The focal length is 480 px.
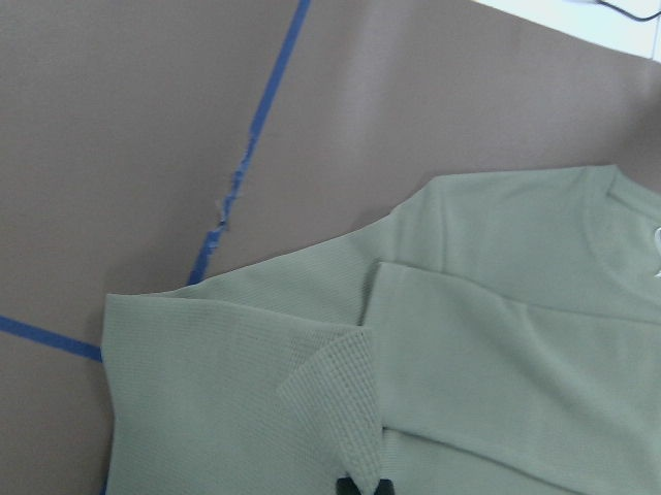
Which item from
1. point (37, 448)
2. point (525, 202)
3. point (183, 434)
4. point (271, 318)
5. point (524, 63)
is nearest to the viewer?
point (271, 318)

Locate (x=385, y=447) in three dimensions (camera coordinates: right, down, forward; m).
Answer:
(0.041, 0.148, 0.361)

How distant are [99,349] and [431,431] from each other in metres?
0.257

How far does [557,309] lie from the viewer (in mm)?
401

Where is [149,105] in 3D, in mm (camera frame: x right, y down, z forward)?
(-152, -121, 400)

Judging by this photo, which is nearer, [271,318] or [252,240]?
[271,318]

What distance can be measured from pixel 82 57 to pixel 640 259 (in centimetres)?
51.1

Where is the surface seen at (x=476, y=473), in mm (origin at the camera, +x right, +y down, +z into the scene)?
(110, 170, 364)

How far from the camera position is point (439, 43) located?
1.456ft

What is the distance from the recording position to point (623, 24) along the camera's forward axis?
1.968 feet

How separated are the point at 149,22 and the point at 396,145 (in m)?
0.240

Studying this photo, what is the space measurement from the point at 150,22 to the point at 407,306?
1.081 feet

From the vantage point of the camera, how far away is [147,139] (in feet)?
1.292

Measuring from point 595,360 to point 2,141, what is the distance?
20.12 inches

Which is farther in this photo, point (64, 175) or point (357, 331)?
point (64, 175)

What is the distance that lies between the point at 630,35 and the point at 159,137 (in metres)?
0.582

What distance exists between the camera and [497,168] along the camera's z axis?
16.68 inches

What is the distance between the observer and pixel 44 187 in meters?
0.376

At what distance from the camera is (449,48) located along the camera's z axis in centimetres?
44.4

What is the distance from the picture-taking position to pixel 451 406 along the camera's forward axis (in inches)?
14.70

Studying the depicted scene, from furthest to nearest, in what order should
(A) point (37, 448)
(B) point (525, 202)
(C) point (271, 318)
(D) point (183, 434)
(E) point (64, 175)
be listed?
(B) point (525, 202), (E) point (64, 175), (A) point (37, 448), (D) point (183, 434), (C) point (271, 318)

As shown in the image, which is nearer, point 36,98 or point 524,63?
point 36,98

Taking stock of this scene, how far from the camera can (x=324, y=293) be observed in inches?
15.07
